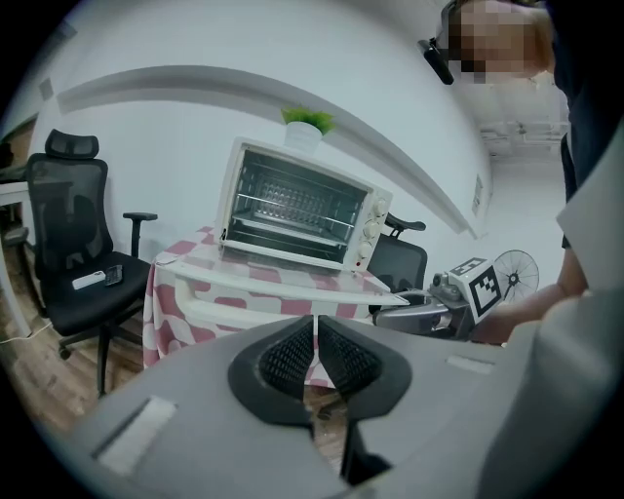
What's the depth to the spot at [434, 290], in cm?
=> Estimated at 19 centimeters.
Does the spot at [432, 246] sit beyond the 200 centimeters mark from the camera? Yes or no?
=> No.
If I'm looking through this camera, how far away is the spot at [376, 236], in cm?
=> It's about 40 centimeters away.
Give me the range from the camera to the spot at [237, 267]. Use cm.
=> Roughly 29 centimeters from the viewpoint.
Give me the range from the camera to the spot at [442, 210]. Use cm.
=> 132 centimeters.
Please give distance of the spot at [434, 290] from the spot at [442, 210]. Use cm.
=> Straight line: 175 centimeters.
